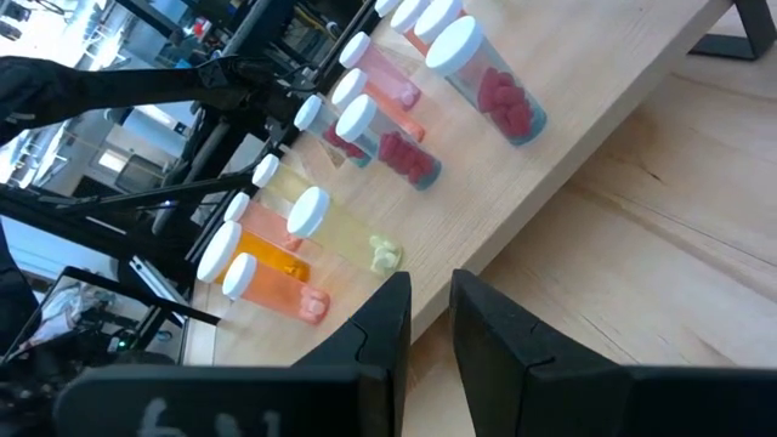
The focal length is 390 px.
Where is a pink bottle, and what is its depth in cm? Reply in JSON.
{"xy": [362, 56], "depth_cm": 27.2}
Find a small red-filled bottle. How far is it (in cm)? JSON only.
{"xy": [257, 284], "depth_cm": 23.5}
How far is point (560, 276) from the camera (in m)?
0.193
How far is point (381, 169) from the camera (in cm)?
29.8
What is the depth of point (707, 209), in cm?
15.8
